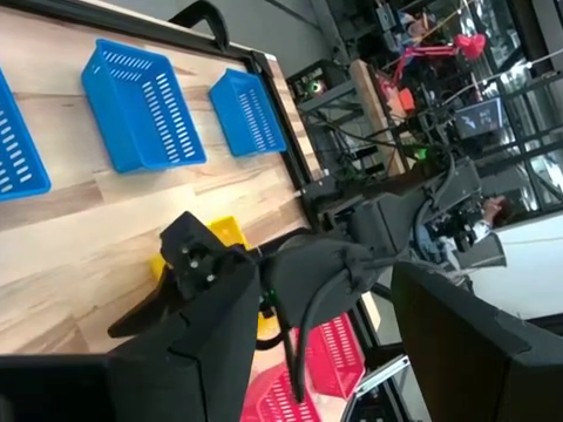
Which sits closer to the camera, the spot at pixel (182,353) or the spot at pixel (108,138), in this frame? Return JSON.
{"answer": "spot at pixel (182,353)"}
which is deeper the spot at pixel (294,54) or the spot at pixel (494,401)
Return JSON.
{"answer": "spot at pixel (294,54)"}
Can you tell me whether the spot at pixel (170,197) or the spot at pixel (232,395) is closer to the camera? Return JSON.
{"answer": "spot at pixel (232,395)"}
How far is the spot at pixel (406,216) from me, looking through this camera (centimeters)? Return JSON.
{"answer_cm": 37.6}
